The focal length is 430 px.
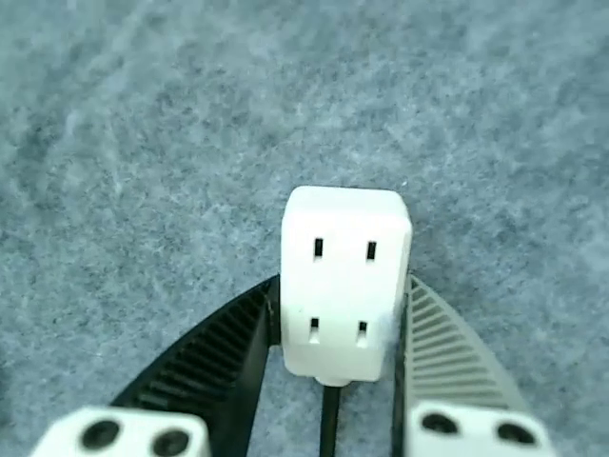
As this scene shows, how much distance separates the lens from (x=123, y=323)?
0.432 ft

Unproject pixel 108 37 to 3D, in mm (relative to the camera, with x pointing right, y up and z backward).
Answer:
(-47, 46, -103)

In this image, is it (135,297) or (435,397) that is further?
(135,297)

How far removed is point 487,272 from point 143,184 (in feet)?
0.318

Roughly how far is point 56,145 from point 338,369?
3.76 inches

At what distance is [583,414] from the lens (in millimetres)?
137

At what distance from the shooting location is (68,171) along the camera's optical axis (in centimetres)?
11.5

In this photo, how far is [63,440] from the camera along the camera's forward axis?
6.9 cm

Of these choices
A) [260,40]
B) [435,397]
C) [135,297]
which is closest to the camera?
[435,397]

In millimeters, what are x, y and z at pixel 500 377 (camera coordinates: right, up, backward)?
(39, -30, -86)

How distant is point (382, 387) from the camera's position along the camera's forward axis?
13.5cm

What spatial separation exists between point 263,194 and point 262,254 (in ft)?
0.058

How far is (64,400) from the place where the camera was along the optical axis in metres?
0.142

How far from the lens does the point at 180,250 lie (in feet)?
0.400

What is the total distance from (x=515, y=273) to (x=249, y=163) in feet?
0.259

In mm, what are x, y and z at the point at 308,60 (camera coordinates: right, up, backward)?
(1, 40, -102)

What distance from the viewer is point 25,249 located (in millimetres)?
124

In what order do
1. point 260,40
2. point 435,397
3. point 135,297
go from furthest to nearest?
1. point 135,297
2. point 260,40
3. point 435,397

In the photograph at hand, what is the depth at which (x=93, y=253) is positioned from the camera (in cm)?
12.4

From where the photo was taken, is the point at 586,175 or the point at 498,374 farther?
the point at 586,175

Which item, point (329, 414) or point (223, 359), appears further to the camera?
point (329, 414)

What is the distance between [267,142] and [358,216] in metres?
0.031

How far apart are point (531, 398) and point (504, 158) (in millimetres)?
79
